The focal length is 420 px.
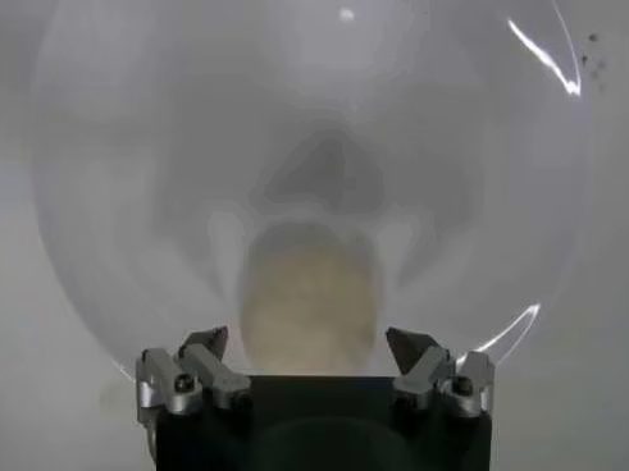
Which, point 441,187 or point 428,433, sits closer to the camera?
point 428,433

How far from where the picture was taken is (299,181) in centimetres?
25.4

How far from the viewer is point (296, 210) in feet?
0.839

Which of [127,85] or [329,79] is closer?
[127,85]

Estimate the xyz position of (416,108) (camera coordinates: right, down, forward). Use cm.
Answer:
(6.2, -7.8, 26.1)

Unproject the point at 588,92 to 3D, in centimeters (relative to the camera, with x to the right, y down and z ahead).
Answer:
(17.9, -9.4, 28.4)

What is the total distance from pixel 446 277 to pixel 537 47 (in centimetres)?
14.8

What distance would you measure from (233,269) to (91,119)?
0.114 meters

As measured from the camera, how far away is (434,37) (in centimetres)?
25.7

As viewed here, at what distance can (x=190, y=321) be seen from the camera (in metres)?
0.249

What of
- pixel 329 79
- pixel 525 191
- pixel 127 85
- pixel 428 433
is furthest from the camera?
pixel 525 191

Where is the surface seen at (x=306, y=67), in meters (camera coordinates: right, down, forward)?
(-0.005, -0.099, 0.247)

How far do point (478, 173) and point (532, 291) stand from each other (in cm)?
8.7

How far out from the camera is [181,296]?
0.247 meters

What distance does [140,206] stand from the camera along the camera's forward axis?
234 millimetres

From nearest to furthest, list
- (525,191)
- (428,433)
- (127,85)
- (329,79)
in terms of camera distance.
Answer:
(428,433), (127,85), (329,79), (525,191)

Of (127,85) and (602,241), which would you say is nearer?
(127,85)

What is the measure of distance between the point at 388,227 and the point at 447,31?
12.3cm

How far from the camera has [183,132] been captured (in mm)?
237

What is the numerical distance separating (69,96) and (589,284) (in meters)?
0.345

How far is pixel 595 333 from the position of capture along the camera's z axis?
11.85 inches

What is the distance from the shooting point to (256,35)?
0.784 feet

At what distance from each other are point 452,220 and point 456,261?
2.7cm
